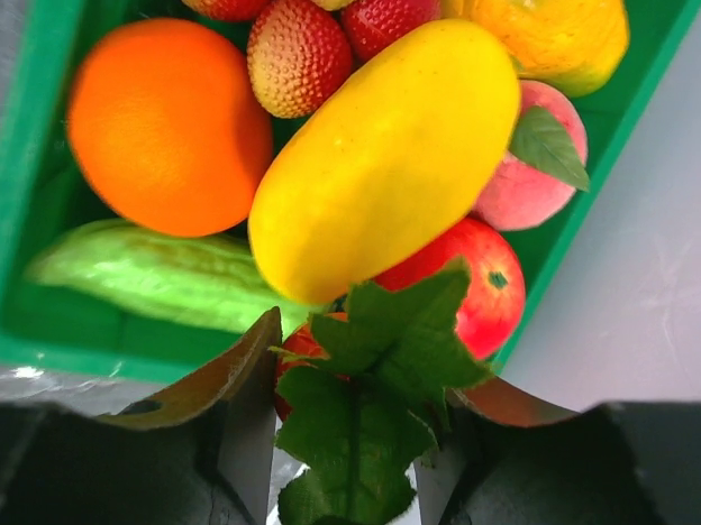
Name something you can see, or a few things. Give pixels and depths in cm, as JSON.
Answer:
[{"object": "green tray", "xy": [25, 162], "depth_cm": 13.3}, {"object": "leafy red fruit", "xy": [379, 330], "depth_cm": 9.1}]

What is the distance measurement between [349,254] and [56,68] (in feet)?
0.343

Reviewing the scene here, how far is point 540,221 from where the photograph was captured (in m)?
0.214

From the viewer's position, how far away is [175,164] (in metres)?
0.140

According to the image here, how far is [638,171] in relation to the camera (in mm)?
239

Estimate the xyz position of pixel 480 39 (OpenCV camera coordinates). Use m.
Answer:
(0.038, -0.066, 0.129)

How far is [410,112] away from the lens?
0.413 ft

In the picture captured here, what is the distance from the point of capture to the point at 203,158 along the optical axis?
143 millimetres

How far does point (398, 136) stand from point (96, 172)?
0.096 meters

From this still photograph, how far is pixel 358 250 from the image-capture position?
0.497 feet

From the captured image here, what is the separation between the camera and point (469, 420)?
0.226 ft

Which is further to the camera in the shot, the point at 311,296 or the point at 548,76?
the point at 548,76

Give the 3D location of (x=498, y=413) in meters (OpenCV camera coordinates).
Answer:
(0.023, 0.024, 0.068)

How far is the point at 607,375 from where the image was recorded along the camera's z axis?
21.9 centimetres

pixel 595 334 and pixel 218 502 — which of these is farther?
pixel 595 334

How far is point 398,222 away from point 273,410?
0.228 ft

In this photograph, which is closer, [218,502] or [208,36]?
[218,502]

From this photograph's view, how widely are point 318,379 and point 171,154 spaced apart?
3.42 inches
